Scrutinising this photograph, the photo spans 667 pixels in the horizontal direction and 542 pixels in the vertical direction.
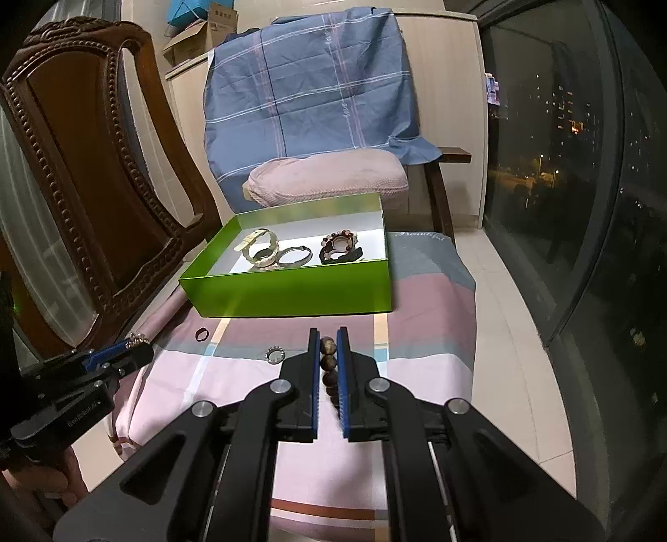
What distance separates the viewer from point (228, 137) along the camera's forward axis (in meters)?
0.965

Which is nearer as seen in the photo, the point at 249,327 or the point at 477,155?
the point at 249,327

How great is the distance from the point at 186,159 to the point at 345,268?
1.219 feet

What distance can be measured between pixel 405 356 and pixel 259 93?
1153mm

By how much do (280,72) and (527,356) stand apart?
1.407m

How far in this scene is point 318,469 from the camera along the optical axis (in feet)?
0.528

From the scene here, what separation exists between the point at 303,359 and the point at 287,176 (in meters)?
0.558

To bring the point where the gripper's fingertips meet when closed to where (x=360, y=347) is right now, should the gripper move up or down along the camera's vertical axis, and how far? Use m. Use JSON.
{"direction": "down", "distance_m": 0.043}

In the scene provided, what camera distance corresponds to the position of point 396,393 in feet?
0.227

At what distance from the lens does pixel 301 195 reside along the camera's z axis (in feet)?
1.617

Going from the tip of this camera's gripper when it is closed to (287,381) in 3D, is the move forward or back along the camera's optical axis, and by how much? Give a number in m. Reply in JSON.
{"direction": "back", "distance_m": 0.054}

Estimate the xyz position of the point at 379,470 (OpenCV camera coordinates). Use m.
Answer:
(0.039, 0.155, 0.152)

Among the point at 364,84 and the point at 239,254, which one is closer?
the point at 239,254

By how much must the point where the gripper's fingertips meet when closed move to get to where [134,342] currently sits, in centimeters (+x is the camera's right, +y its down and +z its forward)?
(-15.9, 2.1, 2.9)

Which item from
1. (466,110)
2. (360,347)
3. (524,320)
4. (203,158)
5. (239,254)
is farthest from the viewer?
(203,158)

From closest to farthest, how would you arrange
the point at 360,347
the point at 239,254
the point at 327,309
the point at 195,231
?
the point at 360,347
the point at 327,309
the point at 195,231
the point at 239,254

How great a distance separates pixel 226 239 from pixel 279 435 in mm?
420

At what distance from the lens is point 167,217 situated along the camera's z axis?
0.354 metres

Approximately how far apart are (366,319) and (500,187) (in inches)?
42.61

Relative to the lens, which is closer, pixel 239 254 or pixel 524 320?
pixel 239 254

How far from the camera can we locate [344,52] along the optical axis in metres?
0.766

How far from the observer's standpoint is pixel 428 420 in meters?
0.061

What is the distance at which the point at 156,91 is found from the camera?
302 millimetres

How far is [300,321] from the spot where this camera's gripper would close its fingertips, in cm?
18.3

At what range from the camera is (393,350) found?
24.6 centimetres

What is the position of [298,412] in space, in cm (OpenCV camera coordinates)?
(-0.9, 4.2, 6.8)

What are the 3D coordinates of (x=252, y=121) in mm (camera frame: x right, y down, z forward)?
(-341, -662, 958)
